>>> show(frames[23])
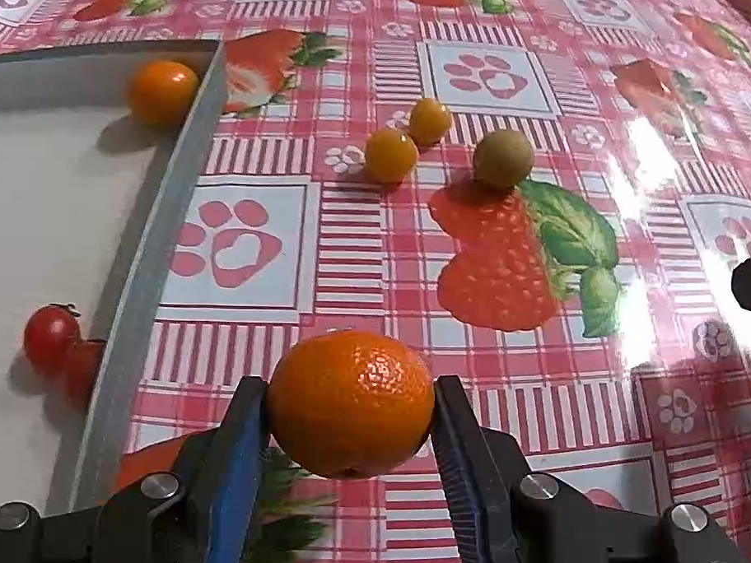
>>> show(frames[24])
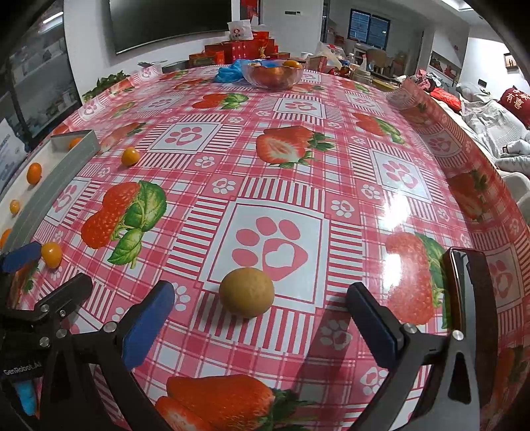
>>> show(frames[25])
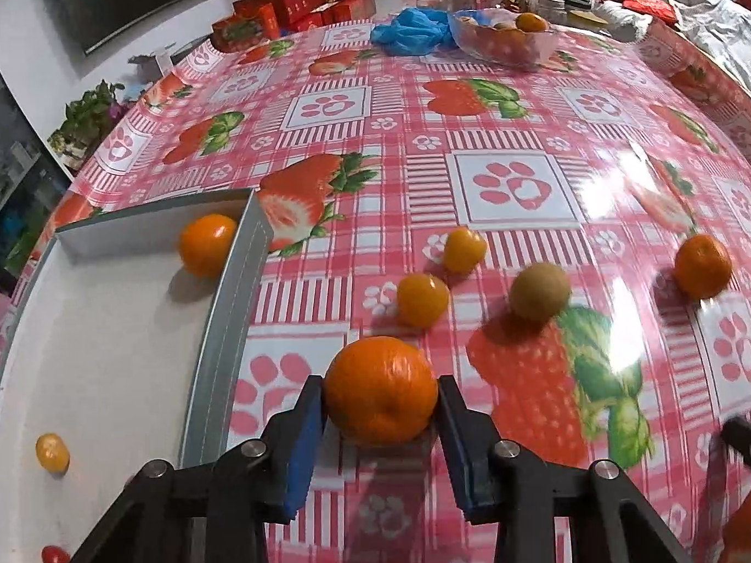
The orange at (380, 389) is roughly four centimetres across.
